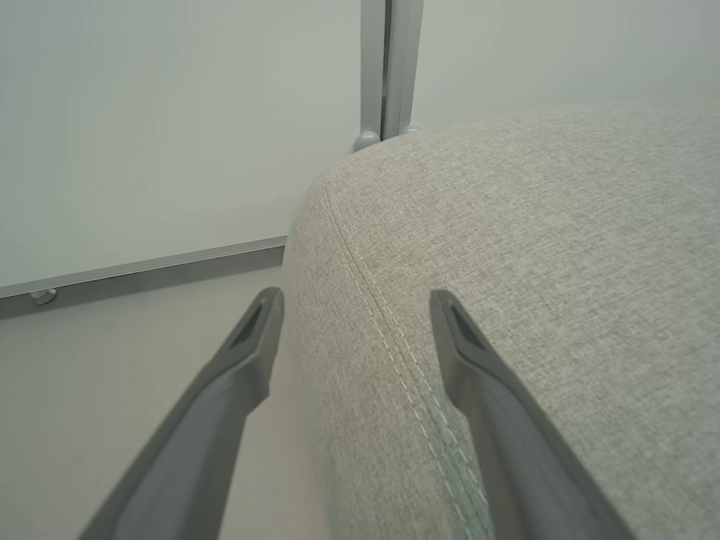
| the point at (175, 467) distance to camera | 6 centimeters |
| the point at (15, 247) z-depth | 48 centimeters |
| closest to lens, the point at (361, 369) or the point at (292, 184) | the point at (361, 369) |
